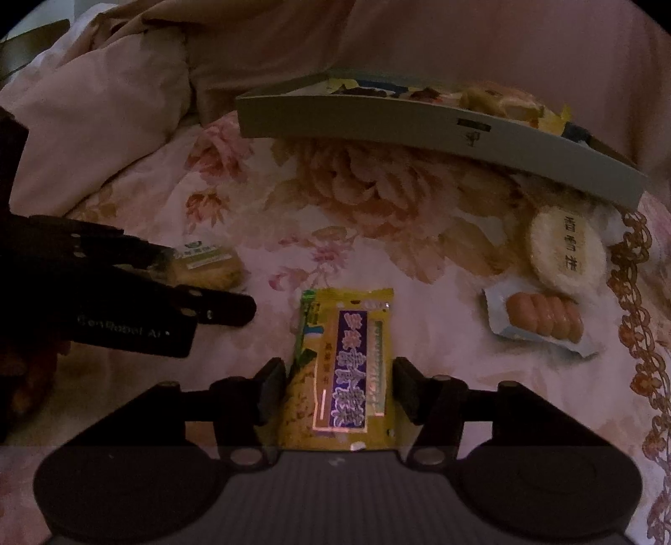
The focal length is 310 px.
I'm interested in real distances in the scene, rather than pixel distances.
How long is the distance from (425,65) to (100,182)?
0.481 m

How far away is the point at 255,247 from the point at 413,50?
0.424 meters

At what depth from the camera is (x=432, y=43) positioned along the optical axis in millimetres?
360

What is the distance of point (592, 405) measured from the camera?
0.437 ft

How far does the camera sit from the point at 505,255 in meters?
0.219

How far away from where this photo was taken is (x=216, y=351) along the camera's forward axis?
16.6 cm

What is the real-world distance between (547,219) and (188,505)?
0.249m

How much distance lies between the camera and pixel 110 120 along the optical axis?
0.225 m

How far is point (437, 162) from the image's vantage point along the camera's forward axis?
227 mm

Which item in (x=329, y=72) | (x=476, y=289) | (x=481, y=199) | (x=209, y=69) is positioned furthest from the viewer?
(x=329, y=72)

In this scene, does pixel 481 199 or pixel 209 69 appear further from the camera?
pixel 209 69

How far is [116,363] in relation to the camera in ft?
0.483

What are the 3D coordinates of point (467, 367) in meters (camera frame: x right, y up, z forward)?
(0.071, -0.043, 0.158)

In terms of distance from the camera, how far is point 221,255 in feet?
0.620

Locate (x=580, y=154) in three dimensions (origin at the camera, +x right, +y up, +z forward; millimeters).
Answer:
(173, 98, 156)

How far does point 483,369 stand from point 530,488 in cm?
12.7

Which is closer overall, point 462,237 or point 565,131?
point 462,237

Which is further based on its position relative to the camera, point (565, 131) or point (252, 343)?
point (565, 131)

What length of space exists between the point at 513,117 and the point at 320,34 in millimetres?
314

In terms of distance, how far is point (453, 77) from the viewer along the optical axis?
0.381m

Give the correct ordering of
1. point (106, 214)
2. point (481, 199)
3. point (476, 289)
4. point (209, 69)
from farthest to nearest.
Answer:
1. point (209, 69)
2. point (106, 214)
3. point (481, 199)
4. point (476, 289)

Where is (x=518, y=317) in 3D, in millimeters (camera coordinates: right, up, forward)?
(112, -16, 169)

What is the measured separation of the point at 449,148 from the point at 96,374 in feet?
0.899
